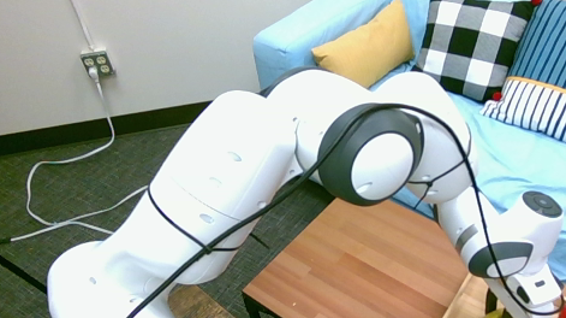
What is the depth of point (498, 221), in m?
0.79
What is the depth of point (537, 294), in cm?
84.5
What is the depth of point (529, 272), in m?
0.85
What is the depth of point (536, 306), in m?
0.86
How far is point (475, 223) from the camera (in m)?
0.81
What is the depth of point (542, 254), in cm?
82.5
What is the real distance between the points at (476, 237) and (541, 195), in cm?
13.2
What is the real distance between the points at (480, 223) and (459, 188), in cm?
21.7
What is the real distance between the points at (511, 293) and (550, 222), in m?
0.20
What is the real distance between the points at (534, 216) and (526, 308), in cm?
20.8
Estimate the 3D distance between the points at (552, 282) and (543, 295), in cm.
3.4
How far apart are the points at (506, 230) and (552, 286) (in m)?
0.17
